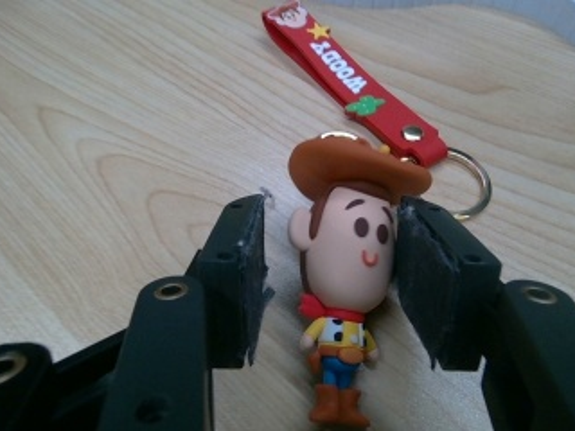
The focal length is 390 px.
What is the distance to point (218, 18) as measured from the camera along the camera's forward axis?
0.201 meters

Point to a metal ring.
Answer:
(471, 184)

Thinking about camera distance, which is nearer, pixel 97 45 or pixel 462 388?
pixel 462 388

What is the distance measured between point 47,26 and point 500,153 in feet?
0.748

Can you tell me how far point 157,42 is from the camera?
0.192 metres

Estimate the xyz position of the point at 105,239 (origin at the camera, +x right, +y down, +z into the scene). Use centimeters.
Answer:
(-6.0, 0.8, 13.0)

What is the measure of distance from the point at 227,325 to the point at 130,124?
11.6cm

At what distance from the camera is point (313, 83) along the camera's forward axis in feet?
0.549

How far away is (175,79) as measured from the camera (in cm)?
17.5

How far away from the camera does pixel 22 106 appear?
17.1 centimetres

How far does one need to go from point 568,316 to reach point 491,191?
77 mm

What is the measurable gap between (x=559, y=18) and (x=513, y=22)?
19mm

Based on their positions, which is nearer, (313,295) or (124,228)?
(313,295)

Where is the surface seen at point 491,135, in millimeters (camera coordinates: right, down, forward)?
(77, -30, 145)

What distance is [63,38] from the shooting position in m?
0.200

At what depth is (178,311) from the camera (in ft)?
0.210

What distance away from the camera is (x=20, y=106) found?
17.1 centimetres

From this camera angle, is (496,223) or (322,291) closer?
(322,291)
